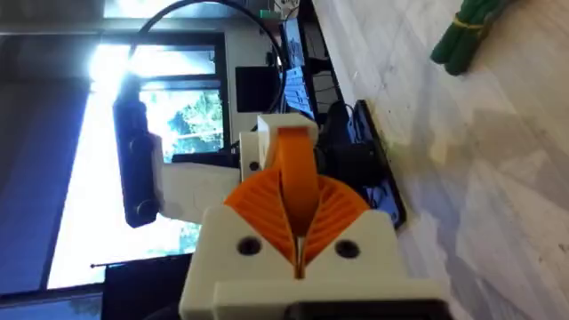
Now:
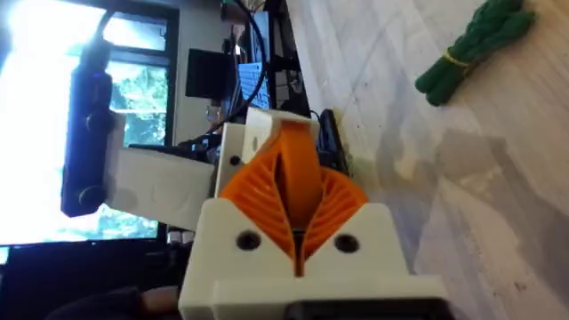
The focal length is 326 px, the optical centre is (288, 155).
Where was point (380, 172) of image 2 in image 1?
[416, 153]
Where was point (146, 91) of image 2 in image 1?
[205, 114]
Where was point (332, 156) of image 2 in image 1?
[368, 144]
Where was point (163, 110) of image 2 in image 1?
[221, 130]
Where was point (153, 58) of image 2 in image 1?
[206, 82]
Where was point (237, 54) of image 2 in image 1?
[279, 65]
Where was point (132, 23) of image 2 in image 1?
[184, 53]
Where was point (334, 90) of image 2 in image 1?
[364, 80]
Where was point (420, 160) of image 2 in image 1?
[450, 134]
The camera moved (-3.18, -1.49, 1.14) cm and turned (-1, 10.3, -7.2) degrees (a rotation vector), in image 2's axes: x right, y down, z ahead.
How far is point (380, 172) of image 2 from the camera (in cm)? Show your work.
In image 1: (416, 153)
Lens distortion: small
With the camera's turn undone = (416, 153) rotated by (1, -10.3, 7.2) degrees = (352, 159)
Shift in x = 352 - 380 = -28 px
Pixels from centre = 352 - 288 = 64 px
Depth = (focal length * move right - pixels from centre * move ahead) / shift = (326 * (-3.18) - 64 * 1.14) / (-28) = (-1036.68 - 72.96) / (-28) = -1109.64 / (-28) = 39.6 cm
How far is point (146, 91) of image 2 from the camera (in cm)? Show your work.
In image 1: (205, 114)
Lens distortion: small
With the camera's turn undone = (205, 114) rotated by (1, -10.3, 7.2) degrees = (145, 91)
Shift in x = 145 - 146 = -1 px, too small to triangulate
Estimated depth ≈ 304.8 cm
